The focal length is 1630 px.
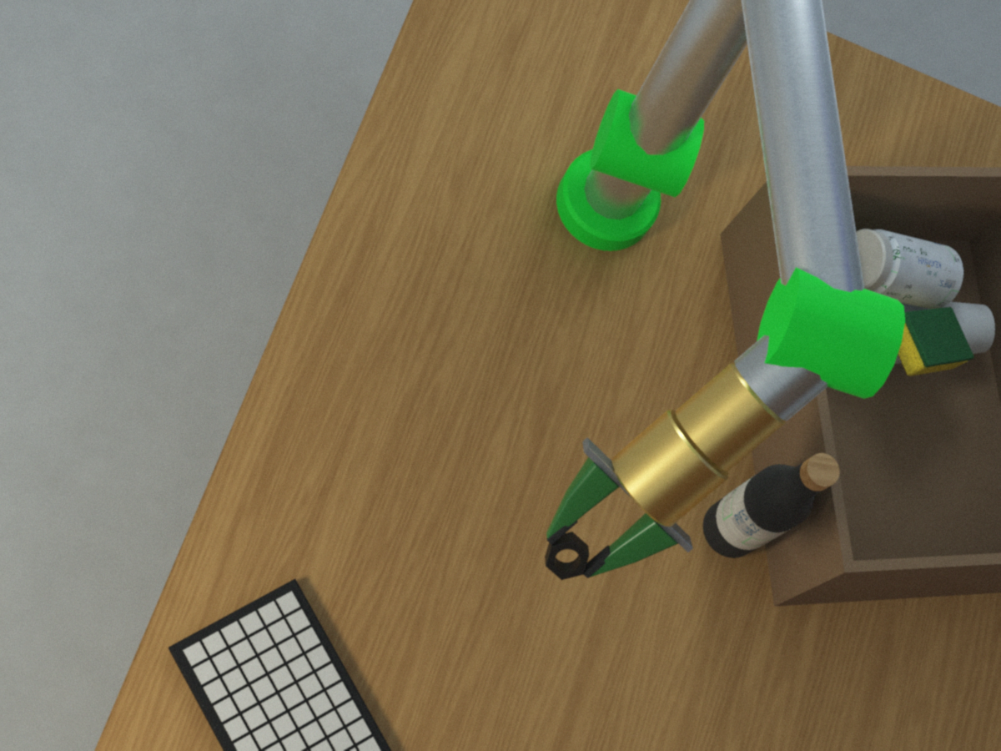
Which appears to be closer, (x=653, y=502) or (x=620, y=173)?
(x=653, y=502)

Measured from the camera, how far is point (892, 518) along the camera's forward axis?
1675 millimetres

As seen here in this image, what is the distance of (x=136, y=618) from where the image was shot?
2090 millimetres

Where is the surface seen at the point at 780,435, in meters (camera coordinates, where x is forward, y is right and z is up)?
(1.596, 0.274, -0.059)

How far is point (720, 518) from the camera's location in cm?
158.2

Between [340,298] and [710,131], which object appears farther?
[710,131]

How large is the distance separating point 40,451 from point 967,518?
3.840 feet

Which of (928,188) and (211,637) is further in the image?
(928,188)

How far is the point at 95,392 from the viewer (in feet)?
7.117

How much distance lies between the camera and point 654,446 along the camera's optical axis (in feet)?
4.187

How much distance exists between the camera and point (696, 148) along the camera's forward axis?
60.85 inches

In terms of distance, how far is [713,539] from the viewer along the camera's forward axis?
161.0 centimetres

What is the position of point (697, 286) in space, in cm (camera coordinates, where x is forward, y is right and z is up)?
(171.3, 20.7, 9.3)

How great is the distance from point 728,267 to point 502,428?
1.009 ft

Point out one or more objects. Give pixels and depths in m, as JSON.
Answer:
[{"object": "nut", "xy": [570, 567], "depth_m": 1.336}, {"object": "jar", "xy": [909, 268], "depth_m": 1.600}]

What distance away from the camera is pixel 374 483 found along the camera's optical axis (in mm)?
1569

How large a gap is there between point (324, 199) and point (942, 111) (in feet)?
2.930

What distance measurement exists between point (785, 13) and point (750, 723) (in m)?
0.690
